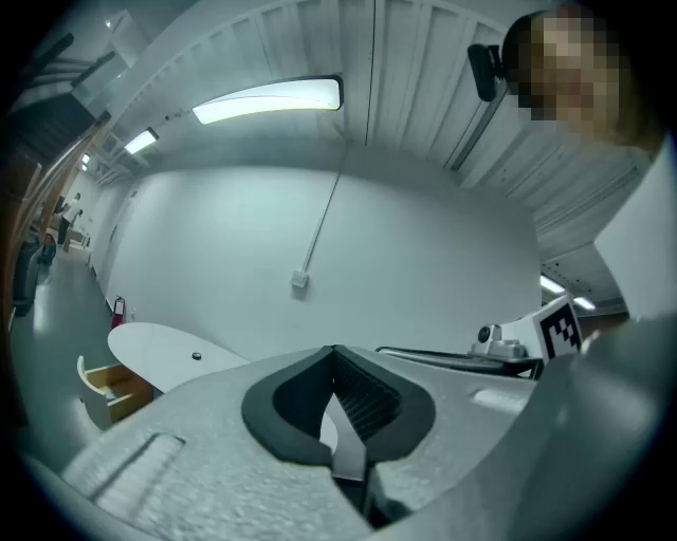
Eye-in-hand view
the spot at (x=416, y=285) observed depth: 91.5 centimeters
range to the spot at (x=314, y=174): 114.5 centimeters
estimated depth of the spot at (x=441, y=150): 101.0 centimeters
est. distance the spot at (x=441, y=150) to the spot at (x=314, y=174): 108.9 centimeters
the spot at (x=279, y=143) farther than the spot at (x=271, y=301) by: 35.8 centimeters
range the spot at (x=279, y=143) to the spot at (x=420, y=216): 146.6 centimeters
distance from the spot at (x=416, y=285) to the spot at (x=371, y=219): 51.7 centimeters
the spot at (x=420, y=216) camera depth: 102.4 centimeters
